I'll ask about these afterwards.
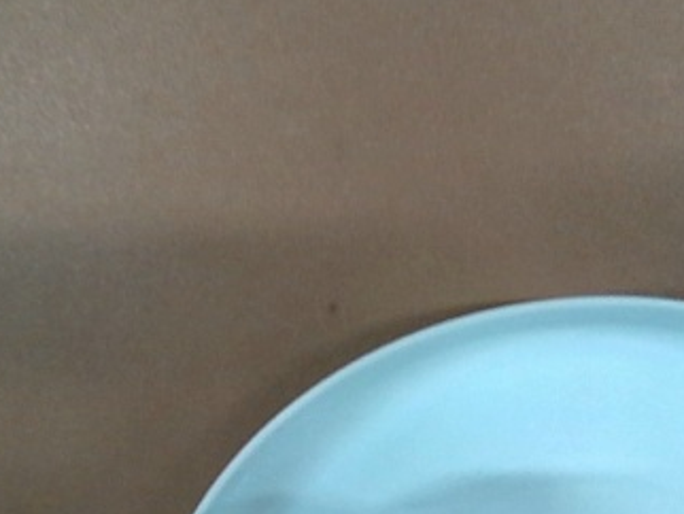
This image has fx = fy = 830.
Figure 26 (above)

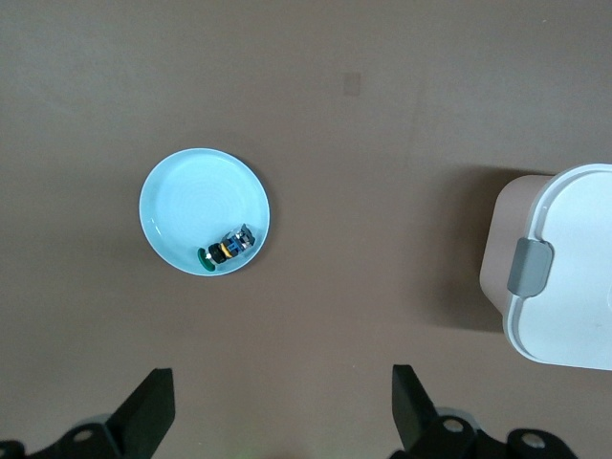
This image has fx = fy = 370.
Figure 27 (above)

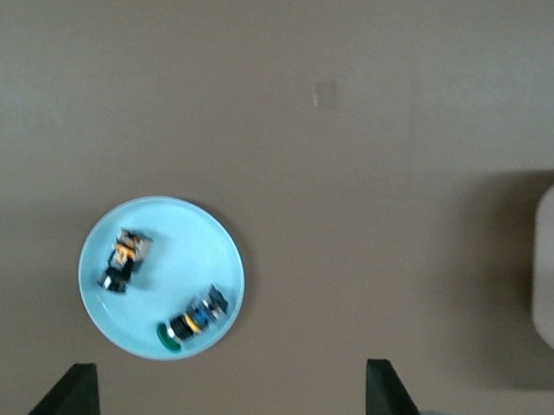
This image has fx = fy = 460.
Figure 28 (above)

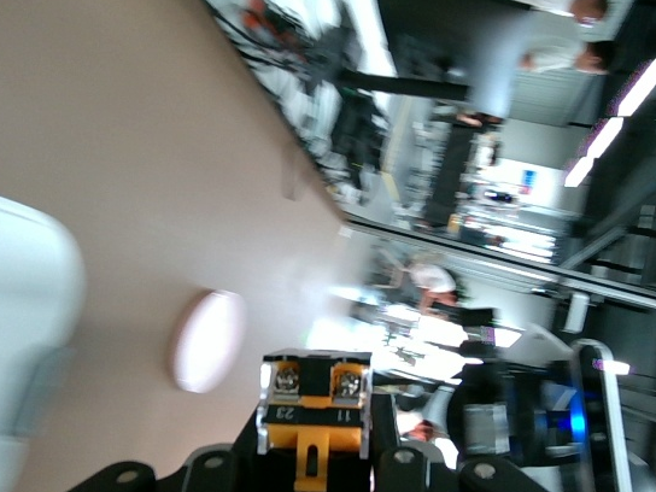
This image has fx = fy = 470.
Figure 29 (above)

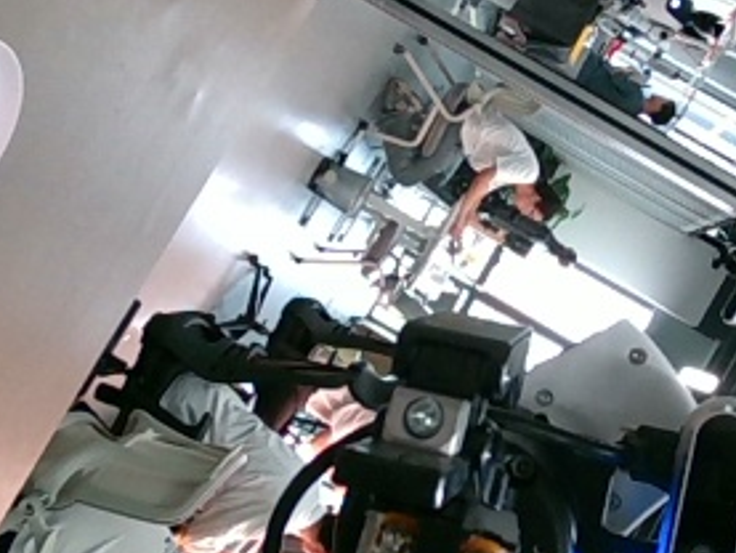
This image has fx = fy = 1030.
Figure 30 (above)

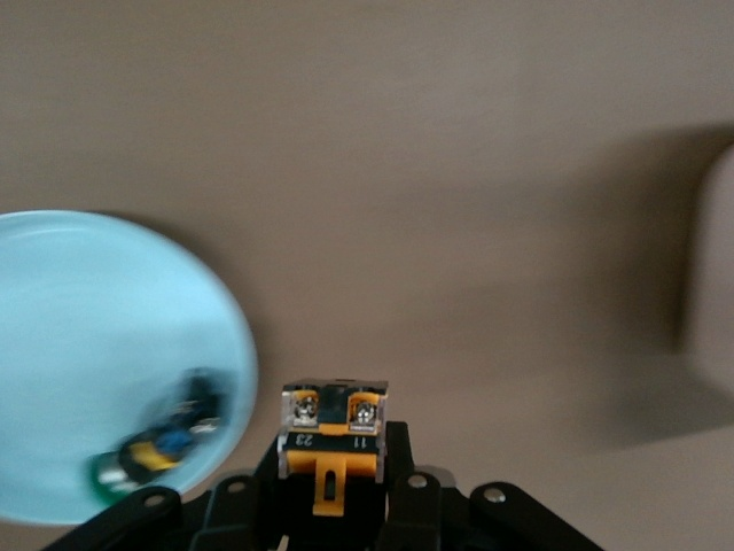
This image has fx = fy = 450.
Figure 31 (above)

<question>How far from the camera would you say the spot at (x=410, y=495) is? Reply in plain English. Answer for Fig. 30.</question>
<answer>The distance from the camera to the spot at (x=410, y=495) is 31.3 cm.</answer>
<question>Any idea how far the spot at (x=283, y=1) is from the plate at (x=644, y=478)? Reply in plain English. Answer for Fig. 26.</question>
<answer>The spot at (x=283, y=1) and the plate at (x=644, y=478) are 11.8 cm apart.</answer>
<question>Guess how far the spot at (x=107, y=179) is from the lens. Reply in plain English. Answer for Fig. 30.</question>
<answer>From where the picture was taken, the spot at (x=107, y=179) is about 121.3 cm away.</answer>
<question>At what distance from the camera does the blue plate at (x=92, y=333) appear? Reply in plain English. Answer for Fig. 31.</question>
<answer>The distance from the camera to the blue plate at (x=92, y=333) is 25.7 cm.</answer>
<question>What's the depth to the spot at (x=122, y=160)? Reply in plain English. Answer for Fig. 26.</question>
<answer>Measured from the camera, the spot at (x=122, y=160) is 17.3 cm away.</answer>
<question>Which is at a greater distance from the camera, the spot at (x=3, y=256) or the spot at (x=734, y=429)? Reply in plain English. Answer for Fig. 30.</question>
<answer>Ranking the spot at (x=3, y=256) and the spot at (x=734, y=429) by depth, the farther comes out as the spot at (x=3, y=256).</answer>
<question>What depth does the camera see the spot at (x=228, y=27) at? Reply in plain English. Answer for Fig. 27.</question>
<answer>The distance from the camera to the spot at (x=228, y=27) is 48.5 cm.</answer>
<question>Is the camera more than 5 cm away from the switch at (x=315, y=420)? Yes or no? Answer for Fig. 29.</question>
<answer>yes</answer>
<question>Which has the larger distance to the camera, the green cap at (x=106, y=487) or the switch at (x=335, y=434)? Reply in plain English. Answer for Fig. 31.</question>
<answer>Of the pair the green cap at (x=106, y=487) and the switch at (x=335, y=434), the one farther out is the green cap.</answer>
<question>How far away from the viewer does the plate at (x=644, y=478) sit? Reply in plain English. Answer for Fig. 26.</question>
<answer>The range from the camera to the plate at (x=644, y=478) is 16.1 cm.</answer>
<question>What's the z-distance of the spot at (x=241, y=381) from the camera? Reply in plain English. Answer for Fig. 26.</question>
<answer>From where the picture was taken, the spot at (x=241, y=381) is about 17.4 cm away.</answer>
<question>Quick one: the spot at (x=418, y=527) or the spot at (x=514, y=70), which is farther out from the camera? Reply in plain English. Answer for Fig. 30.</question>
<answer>Measured from the camera, the farther of the spot at (x=514, y=70) and the spot at (x=418, y=527) is the spot at (x=514, y=70).</answer>
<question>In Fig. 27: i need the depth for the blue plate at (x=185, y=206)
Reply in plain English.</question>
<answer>The depth of the blue plate at (x=185, y=206) is 54.1 cm.</answer>
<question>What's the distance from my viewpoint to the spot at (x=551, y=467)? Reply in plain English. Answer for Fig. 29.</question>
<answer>The spot at (x=551, y=467) lies at roughly 26.1 cm from the camera.</answer>
